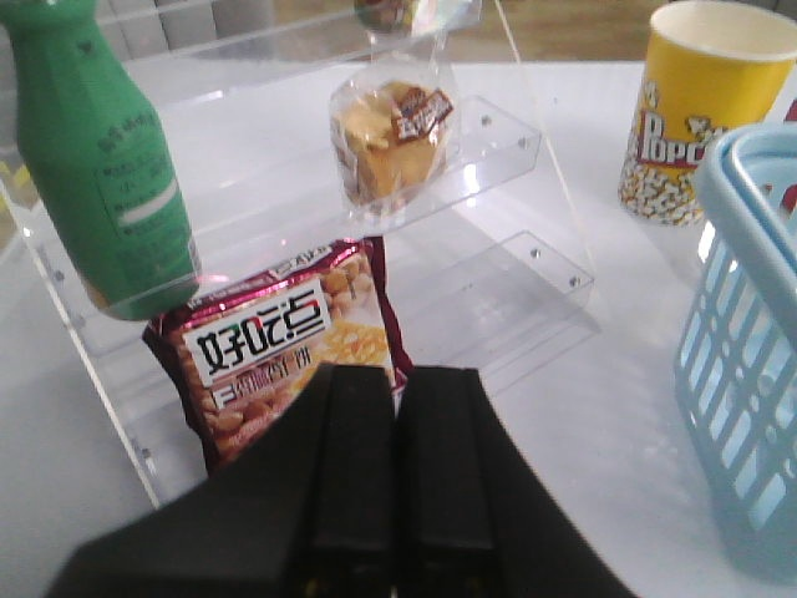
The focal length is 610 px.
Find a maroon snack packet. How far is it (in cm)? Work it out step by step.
Pixel: (280, 355)
Opposite edges: (179, 396), (387, 302)
Size in pixels = √((387 − 179)² + (396 − 302)²) = 228 px
Real size ≈ 13.3 cm
Distance = focal length × real size ÷ size in pixels = 610 × 13.3 ÷ 228 = 35.6 cm
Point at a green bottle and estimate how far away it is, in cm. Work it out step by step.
Pixel: (106, 175)
Opposite edges: (33, 179), (159, 120)
Size in pixels = √((159 − 33)² + (179 − 120)²) = 139 px
Real size ≈ 6.5 cm
Distance = focal length × real size ÷ size in pixels = 610 × 6.5 ÷ 139 = 28.5 cm
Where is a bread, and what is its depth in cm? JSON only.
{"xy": [389, 136], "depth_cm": 39.2}
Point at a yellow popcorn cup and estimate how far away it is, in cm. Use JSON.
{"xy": [697, 112], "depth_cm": 49.8}
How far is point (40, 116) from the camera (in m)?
0.28
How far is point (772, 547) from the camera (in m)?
0.33
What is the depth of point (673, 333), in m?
0.49
